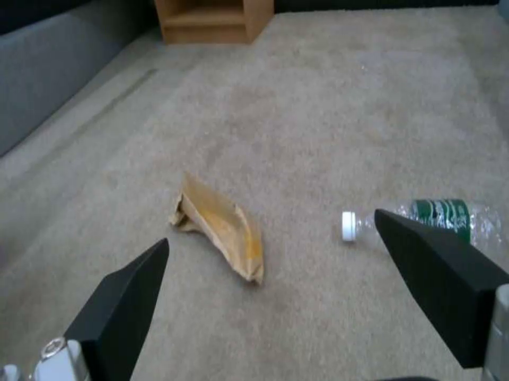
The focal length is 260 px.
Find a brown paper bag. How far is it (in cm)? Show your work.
Pixel: (220, 228)
Endpoints: (178, 195), (263, 258)
Apparent size = √((263 - 178)² + (258 - 195)²) = 106 px
True size ≈ 15.0 cm
Depth = focal length · true size / apparent size = 260 · 15.0 / 106 = 36.8 cm
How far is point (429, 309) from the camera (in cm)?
9.7
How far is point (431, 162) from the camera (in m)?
0.46
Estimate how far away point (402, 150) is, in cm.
48.6
